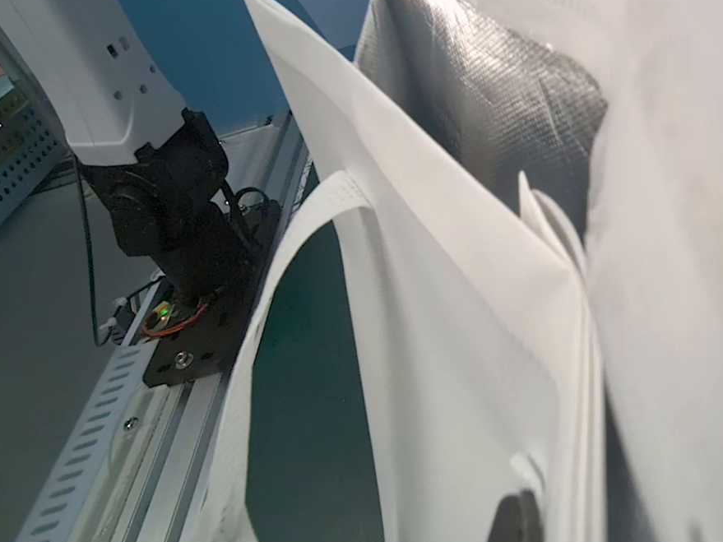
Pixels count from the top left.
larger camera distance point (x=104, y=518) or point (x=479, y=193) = point (x=104, y=518)
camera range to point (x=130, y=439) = 477 millimeters
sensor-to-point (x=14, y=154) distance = 860 millimeters
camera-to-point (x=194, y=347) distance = 501 millimeters
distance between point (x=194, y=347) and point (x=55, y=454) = 113 millimeters
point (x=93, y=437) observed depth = 497 millimeters
